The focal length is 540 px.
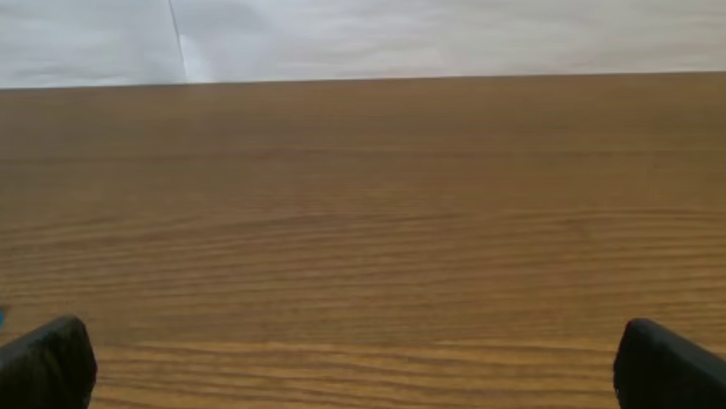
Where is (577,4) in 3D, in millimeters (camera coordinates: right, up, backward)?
(230, 214, -572)

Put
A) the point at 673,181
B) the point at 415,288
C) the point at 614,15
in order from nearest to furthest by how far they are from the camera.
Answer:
the point at 415,288
the point at 673,181
the point at 614,15

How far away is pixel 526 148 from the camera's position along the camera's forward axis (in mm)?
491

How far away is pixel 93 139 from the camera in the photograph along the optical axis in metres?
0.527

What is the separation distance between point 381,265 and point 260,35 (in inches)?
13.80

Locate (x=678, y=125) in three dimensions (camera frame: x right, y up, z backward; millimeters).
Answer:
(301, 76, -517)

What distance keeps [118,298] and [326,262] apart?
138 millimetres

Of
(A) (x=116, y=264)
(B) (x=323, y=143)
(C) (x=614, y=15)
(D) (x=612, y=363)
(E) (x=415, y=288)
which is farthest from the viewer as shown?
(C) (x=614, y=15)

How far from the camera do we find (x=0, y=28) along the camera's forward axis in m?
0.603

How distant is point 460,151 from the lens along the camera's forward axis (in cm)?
48.8

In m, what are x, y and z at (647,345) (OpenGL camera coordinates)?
(0.046, -0.023, -0.088)

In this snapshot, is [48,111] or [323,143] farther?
[48,111]

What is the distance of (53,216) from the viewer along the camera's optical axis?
0.426 meters

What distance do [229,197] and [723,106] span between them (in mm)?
494

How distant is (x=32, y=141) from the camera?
1.743 ft

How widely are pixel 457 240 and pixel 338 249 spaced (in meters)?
0.085

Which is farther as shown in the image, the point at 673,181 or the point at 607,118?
the point at 607,118

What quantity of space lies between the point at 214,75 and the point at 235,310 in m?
0.376

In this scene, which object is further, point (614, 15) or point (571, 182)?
point (614, 15)

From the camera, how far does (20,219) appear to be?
16.73 inches

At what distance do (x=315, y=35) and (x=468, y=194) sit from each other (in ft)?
0.919

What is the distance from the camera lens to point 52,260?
383 millimetres

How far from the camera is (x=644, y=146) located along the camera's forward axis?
1.599 ft
